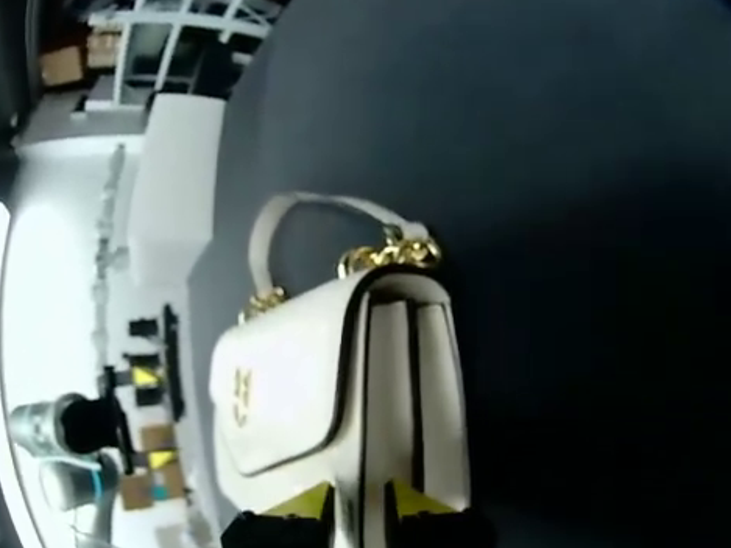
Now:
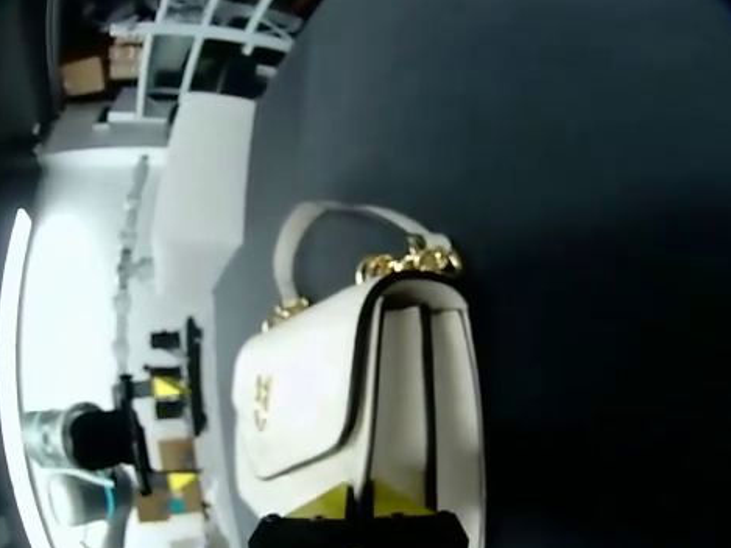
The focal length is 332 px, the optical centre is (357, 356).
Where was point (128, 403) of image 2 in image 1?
[111, 392]
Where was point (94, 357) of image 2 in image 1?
[73, 348]
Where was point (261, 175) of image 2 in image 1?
[229, 171]
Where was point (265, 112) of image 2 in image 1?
[236, 105]
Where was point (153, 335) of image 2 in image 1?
[131, 323]
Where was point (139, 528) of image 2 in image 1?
[125, 515]
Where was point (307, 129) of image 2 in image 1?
[268, 132]
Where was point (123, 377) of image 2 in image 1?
[106, 368]
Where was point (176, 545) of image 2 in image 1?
[161, 531]
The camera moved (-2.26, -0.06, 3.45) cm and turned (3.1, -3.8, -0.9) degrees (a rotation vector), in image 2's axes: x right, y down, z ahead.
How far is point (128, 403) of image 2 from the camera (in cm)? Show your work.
Match in image 1: (111, 392)
Lens distortion: too large to triangulate
Depth ≈ 31.7 cm
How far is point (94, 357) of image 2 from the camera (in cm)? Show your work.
Match in image 1: (73, 348)
Lens distortion: too large to triangulate
Depth ≈ 204.8 cm
